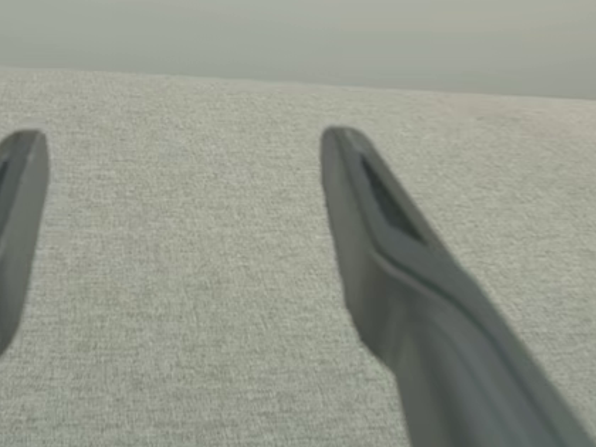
Input: the depth at the surface at (403,24), in mm? Roughly is fine.
Output: Around 725 mm.
Input: In terms of depth, which comes first from the camera: the surface at (555,278) or the surface at (405,19)?
Output: The surface at (555,278), by the look of it.
Input: How much is the distance from the surface at (514,12) to the surface at (30,47), in mm? Roughly is fine.
Output: Approximately 499 mm.
Input: What's the camera's distance to the surface at (30,47), in mm? Roughly is fine.
Output: I'd estimate 650 mm.
